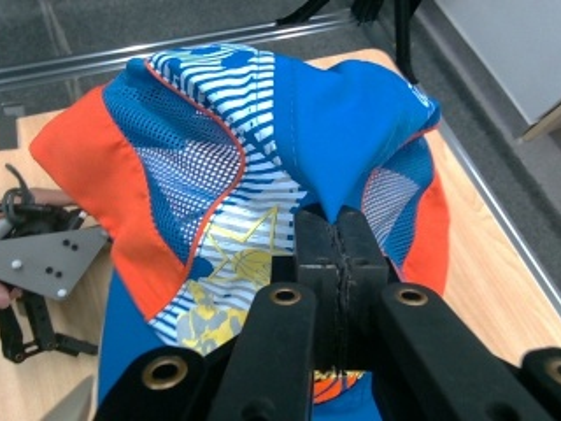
1. Distance between the spot at column 204, row 39 and the blue cap at column 309, row 132 please
Round it. Tell me briefly.
Around 1.4 meters, point to point.
2. What depth would a depth sensor at the camera report for the spot at column 477, row 76? Round it. Tell me briefly.
Looks like 1.5 meters.
3. Is the blue cap at column 309, row 132 more distant from the camera than 0.06 meters? Answer yes or no.
yes
4. What's the 3D distance the spot at column 20, row 306 to the spot at column 477, row 76? Round it. Tell me briefly.
Approximately 1.6 meters.
